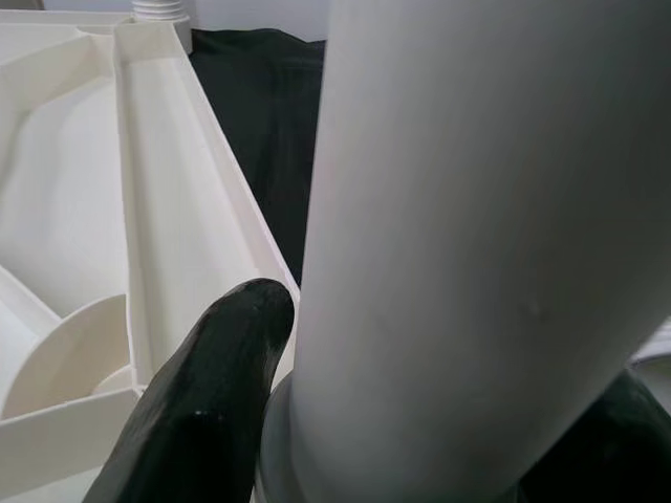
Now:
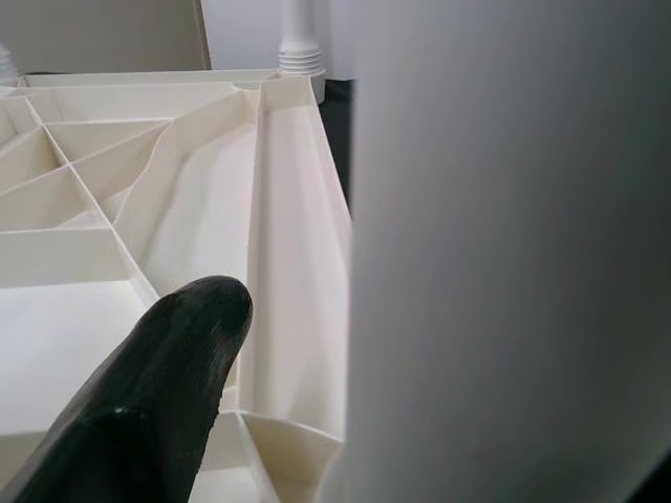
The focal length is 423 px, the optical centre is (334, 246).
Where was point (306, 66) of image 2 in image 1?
[166, 10]
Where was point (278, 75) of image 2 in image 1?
[133, 20]
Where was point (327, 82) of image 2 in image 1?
[194, 31]
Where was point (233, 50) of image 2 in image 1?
out of view
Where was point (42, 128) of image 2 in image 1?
out of view
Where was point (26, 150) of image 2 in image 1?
out of view
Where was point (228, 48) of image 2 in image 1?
out of view
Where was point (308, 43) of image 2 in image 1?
out of view
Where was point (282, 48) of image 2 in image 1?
out of view
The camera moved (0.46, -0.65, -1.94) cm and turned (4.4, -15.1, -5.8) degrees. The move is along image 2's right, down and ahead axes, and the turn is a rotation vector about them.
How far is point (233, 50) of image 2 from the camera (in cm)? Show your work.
Match in image 1: out of view, so can't triangulate
Estimated depth: about 47.7 cm
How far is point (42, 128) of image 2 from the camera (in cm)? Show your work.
Match in image 1: out of view, so can't triangulate
Estimated depth: about 35.9 cm
